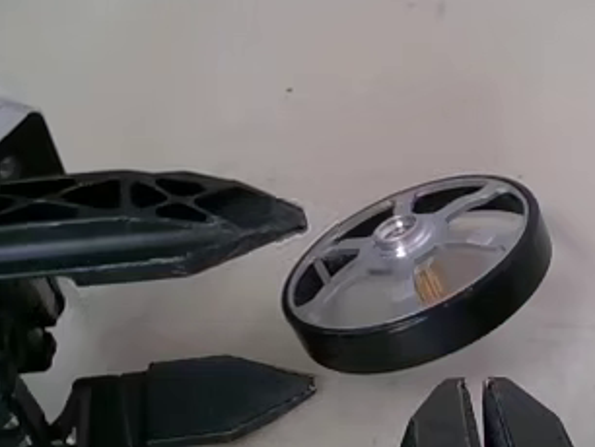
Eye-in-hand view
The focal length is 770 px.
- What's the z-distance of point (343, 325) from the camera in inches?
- 8.1 inches
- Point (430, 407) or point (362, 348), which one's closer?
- Point (430, 407)
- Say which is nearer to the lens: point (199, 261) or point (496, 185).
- Point (199, 261)
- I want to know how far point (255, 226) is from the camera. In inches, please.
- 6.8 inches
